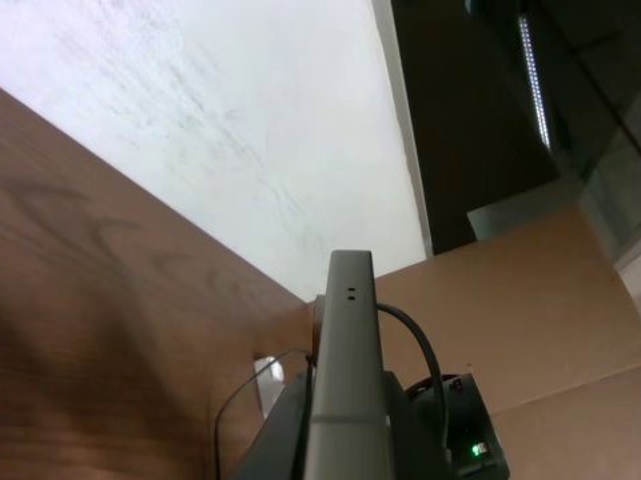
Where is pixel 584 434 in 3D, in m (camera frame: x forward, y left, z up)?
(0.875, -0.564, -0.416)

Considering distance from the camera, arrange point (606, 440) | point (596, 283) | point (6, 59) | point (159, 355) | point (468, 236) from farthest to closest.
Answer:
point (468, 236), point (596, 283), point (606, 440), point (159, 355), point (6, 59)

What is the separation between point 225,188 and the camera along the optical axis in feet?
2.150

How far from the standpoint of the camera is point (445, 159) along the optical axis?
90.4cm

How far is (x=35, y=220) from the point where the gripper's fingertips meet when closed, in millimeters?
413

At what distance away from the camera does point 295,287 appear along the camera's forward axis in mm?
1091

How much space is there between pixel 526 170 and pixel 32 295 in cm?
102.2

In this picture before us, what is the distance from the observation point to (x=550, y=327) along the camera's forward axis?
0.955 meters

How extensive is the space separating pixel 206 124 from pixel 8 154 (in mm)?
198

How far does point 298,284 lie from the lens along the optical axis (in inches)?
42.29

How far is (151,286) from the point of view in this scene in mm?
548

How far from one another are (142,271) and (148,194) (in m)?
0.129

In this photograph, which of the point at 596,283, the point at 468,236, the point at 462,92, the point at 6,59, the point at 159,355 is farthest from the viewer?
the point at 468,236

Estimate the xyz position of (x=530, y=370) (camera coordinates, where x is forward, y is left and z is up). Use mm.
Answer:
(946, -479, -297)

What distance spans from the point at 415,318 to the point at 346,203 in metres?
0.441

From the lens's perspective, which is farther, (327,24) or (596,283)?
(596,283)

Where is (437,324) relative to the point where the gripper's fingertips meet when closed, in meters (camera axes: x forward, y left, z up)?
(0.952, -0.281, -0.175)

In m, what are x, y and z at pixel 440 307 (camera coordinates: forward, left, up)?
(1.059, -0.299, -0.168)

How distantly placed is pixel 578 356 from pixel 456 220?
42.8cm

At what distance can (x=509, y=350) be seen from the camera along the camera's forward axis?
3.191ft

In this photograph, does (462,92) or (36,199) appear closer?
(36,199)

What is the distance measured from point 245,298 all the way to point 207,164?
309 millimetres

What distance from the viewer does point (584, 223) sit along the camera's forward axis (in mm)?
995

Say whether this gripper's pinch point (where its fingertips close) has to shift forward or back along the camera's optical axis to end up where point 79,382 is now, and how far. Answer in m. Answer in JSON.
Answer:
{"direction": "forward", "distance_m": 0.297}

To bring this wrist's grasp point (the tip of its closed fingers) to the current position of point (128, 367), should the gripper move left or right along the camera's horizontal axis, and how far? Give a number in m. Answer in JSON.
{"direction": "left", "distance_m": 0.202}

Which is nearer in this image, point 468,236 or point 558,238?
point 558,238

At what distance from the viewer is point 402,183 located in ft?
2.501
